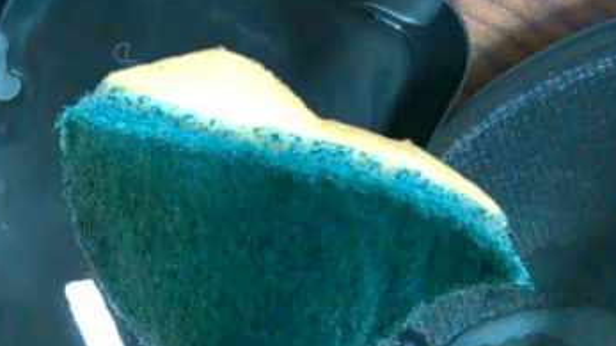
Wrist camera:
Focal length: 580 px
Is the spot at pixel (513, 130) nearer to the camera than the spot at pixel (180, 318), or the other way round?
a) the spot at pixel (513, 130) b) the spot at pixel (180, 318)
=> b) the spot at pixel (180, 318)
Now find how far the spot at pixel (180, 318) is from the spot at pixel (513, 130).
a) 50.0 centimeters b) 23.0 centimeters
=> b) 23.0 centimeters
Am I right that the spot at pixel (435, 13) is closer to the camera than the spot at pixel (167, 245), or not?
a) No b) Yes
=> a) No
